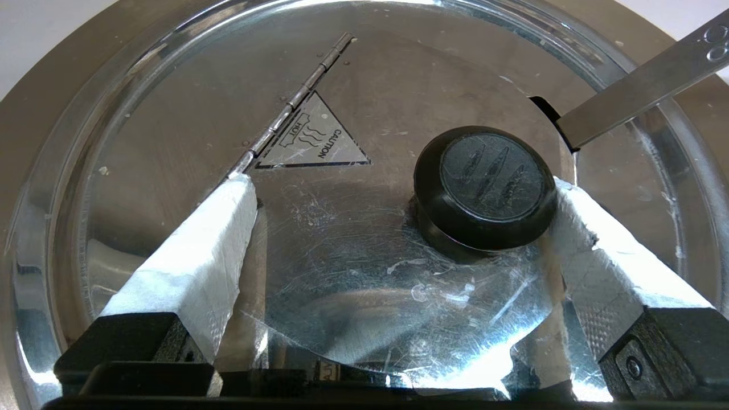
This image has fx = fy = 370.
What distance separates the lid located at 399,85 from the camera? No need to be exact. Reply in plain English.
The distance from the camera to the lid located at 399,85 is 6 inches.
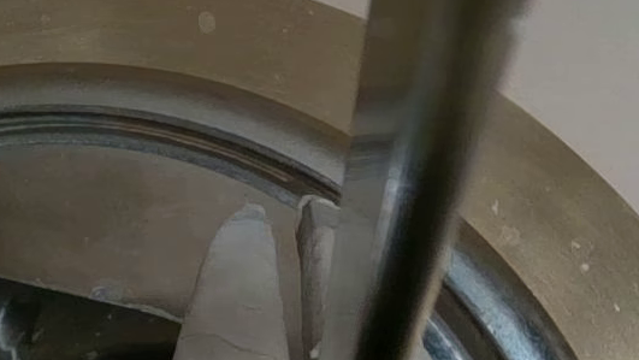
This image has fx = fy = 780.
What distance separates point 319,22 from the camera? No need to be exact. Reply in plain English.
The distance from the camera to point 319,22 is 8 inches.
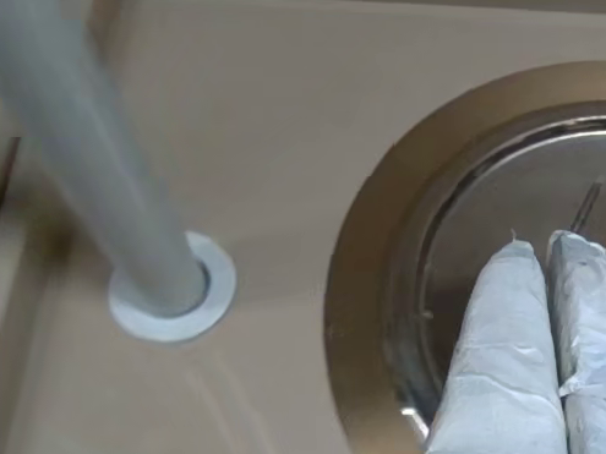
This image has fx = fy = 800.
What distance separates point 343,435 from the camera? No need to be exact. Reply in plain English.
The distance from the camera to point 343,435 is 14 inches.
